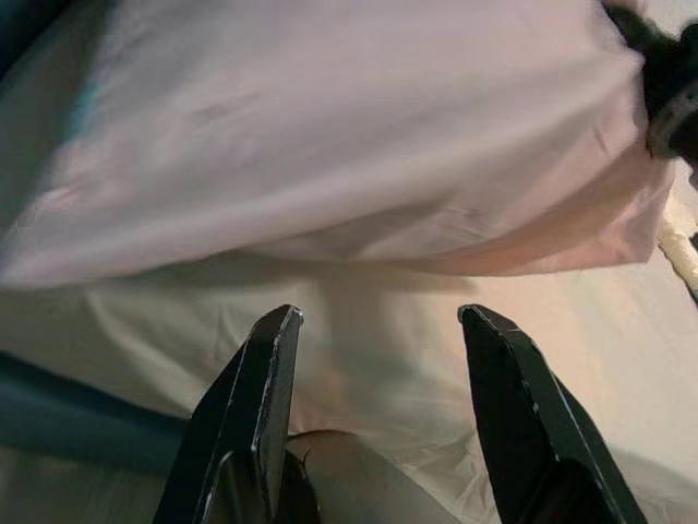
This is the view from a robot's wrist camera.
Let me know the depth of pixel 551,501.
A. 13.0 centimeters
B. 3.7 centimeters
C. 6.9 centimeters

C

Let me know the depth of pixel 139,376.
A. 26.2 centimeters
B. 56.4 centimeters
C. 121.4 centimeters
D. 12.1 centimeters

A

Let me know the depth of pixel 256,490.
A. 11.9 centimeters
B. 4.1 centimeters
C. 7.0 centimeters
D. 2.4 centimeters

C

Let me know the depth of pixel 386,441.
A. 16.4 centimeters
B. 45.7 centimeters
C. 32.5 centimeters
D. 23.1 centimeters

C

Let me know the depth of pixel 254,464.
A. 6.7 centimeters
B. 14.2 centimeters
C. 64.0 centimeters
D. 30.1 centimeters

A

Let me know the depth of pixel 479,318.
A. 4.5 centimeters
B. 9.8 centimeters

B

